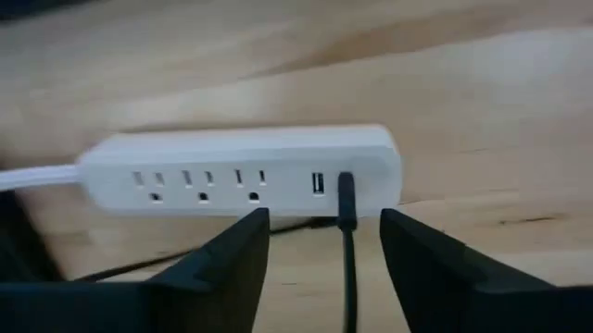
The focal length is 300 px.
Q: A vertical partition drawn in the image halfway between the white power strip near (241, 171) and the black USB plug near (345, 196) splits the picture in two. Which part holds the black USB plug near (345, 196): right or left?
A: Right
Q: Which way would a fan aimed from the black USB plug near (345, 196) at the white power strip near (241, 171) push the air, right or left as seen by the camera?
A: Left
